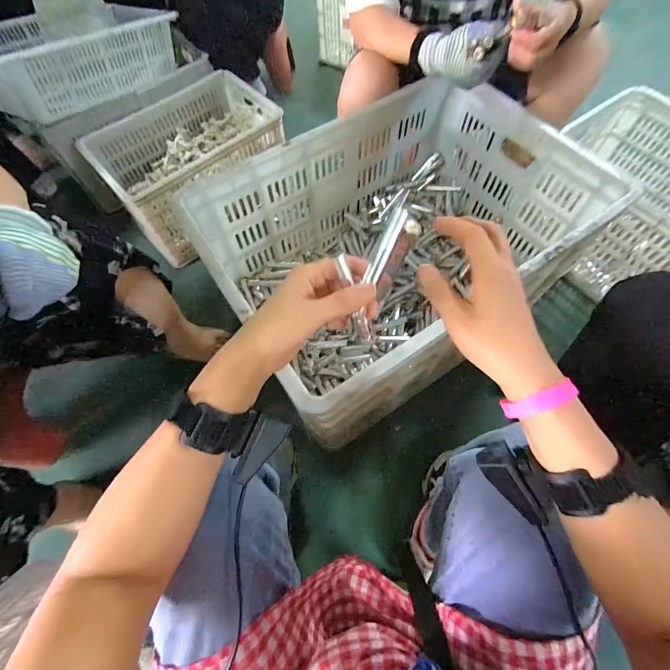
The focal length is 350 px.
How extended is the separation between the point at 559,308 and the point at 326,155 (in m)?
0.723

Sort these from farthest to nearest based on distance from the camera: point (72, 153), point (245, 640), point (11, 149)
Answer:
point (11, 149) → point (72, 153) → point (245, 640)

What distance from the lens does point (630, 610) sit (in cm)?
25.3

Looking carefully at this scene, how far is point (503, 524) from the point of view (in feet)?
1.110

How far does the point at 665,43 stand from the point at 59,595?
215.7cm

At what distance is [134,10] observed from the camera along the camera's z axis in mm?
1055

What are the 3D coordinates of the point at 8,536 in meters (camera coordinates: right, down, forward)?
(-0.444, 0.274, 0.479)

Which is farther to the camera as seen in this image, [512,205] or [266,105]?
[266,105]

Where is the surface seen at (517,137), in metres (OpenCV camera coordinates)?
(0.365, -0.395, 0.707)

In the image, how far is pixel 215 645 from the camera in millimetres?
308

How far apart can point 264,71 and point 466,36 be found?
87.2 centimetres

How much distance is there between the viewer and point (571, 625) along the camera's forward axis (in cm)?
30.8

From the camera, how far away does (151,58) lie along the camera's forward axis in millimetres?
929

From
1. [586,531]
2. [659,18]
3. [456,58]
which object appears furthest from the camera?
[659,18]

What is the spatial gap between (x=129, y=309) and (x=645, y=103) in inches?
49.20

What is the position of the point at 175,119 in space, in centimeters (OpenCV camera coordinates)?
(-45.3, -61.3, 100.4)

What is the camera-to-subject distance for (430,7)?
0.743m

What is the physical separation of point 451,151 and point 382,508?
841 millimetres

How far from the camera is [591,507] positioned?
0.246 metres

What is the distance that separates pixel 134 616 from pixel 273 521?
0.493 feet

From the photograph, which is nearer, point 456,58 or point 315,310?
point 315,310

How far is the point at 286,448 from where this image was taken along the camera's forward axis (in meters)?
0.771

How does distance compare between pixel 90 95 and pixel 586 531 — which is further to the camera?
pixel 90 95
